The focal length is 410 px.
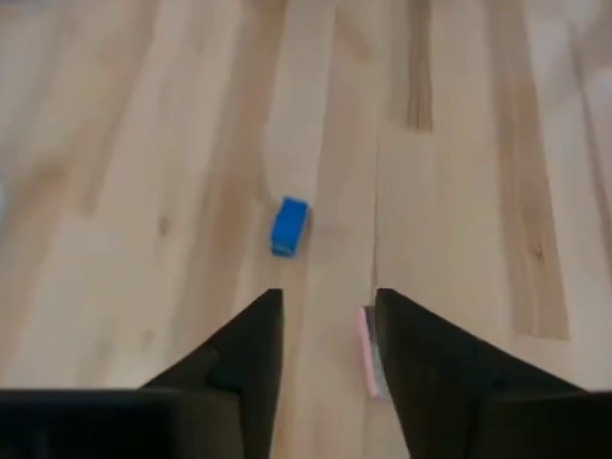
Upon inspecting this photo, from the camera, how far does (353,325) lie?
0.873ft

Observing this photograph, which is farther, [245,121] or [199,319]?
[245,121]

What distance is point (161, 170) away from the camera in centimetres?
29.9

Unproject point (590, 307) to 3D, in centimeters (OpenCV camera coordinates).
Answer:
(19.4, 5.3, 28.3)

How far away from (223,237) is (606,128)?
1.062 feet

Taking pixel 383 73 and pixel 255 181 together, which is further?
pixel 383 73

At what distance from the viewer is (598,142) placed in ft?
1.11

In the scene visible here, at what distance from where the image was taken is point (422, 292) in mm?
279

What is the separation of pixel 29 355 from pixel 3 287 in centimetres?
5.0

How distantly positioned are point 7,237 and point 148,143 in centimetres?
11.5

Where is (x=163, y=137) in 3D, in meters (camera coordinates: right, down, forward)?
(-0.108, -0.070, 0.311)

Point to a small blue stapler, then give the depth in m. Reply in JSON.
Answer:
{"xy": [290, 226], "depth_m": 0.268}

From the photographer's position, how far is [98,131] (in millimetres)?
308

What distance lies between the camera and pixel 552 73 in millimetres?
365

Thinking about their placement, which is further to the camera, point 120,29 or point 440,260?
point 120,29

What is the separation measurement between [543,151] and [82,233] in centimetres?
35.2

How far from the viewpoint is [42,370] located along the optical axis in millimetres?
241

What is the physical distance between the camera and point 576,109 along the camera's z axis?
1.152 feet
